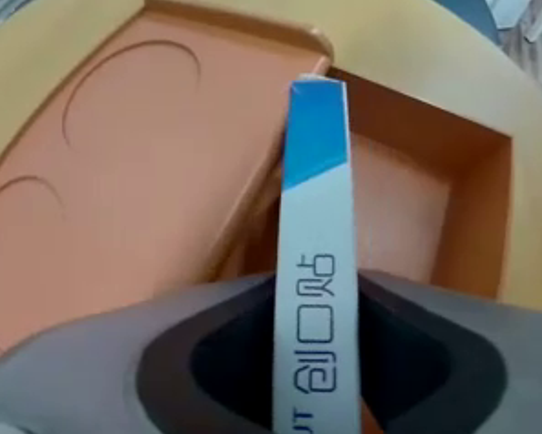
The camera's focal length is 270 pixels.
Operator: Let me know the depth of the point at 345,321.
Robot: Around 0.086 meters.
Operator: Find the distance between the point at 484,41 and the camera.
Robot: Around 0.232 meters.
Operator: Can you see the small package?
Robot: Yes.
